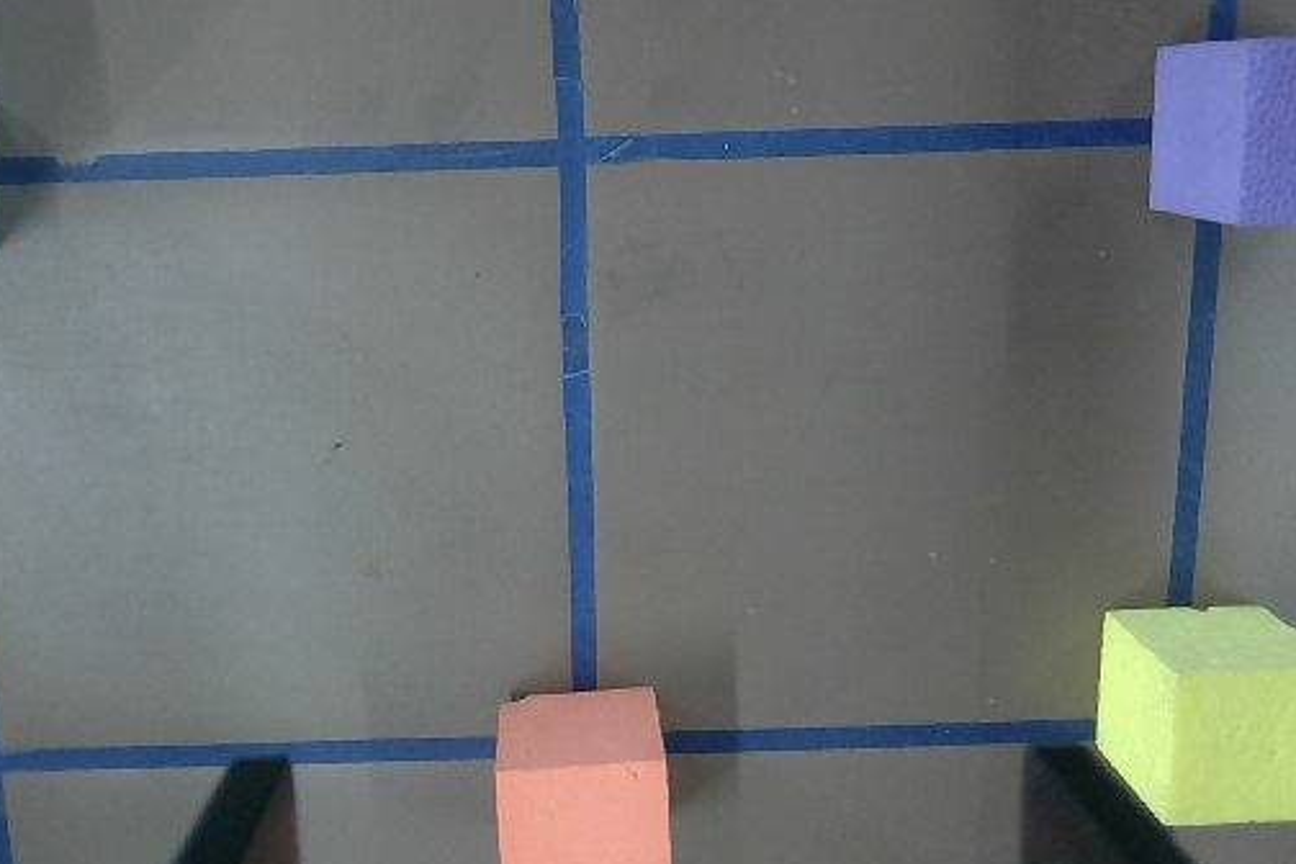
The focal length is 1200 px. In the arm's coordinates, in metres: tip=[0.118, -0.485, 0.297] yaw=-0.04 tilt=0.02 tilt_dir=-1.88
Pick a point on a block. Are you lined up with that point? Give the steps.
Block: at (585, 811)
Where the gripper would land: (599, 399)
Error right in the image ≈ -0.009 m
Error up in the image ≈ -0.139 m
Image right, in the arm's axes = (cos(yaw), sin(yaw)) = (cos(-0.04), sin(-0.04)) = (0.999, -0.040)
Image up, in the arm's axes = (-sin(yaw), cos(yaw)) = (0.040, 0.999)
Move = error right * image right + error up * image up = -0.009 * (0.999, -0.040) + (-0.139) * (0.040, 0.999) = (-0.015, -0.139) m
Target = tip + move = (0.118, -0.485) + (-0.015, -0.139) = (0.103, -0.624) m
Length of the move = sqrt((-0.015)^2 + (-0.139)^2) = 0.140 m
Lined up (within 0.02 m)? 0.140 >= 0.02, so no
